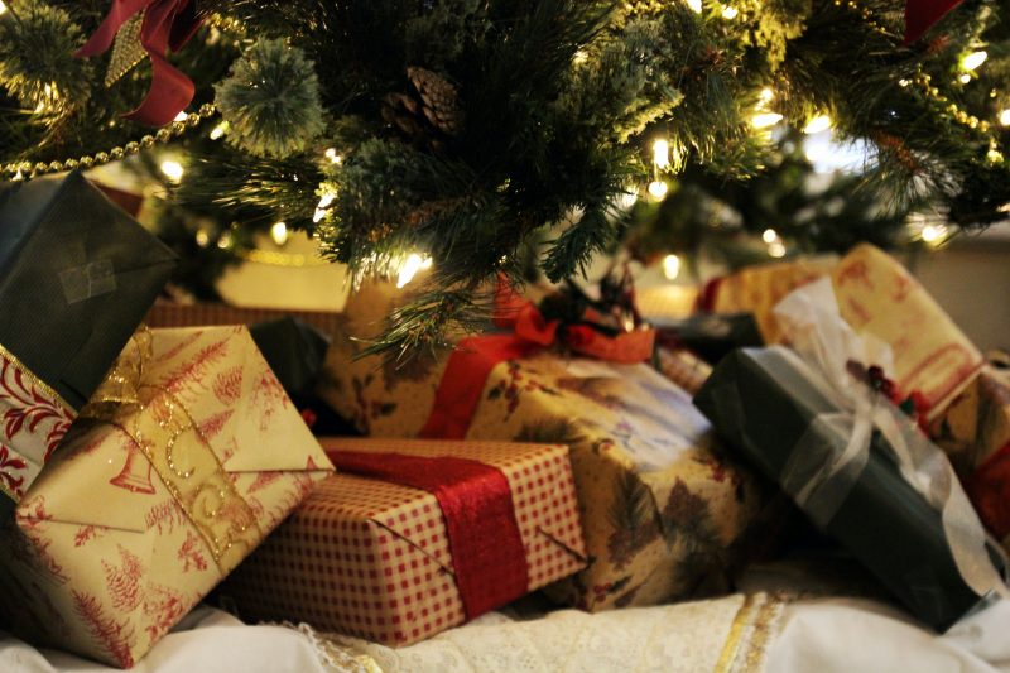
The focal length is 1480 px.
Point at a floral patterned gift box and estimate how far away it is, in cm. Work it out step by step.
Location: (610, 443)
Endpoints: (345, 318), (742, 542)
Apparent span = √((742 - 345)² + (542 - 318)²) = 456 px
Physical span ≈ 42.2 cm
Depth = focal length × physical span / apparent span = 1480 × 42.2 / 456 = 137.0 cm
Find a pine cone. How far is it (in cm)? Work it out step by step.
Location: (424, 109)
Endpoints: (389, 94), (461, 126)
Apparent span = √((461 - 389)² + (126 - 94)²) = 79 px
Physical span ≈ 5.5 cm
Depth = focal length × physical span / apparent span = 1480 × 5.5 / 79 = 103.0 cm
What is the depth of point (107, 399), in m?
1.124
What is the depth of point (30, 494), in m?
1.062
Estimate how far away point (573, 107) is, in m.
1.026
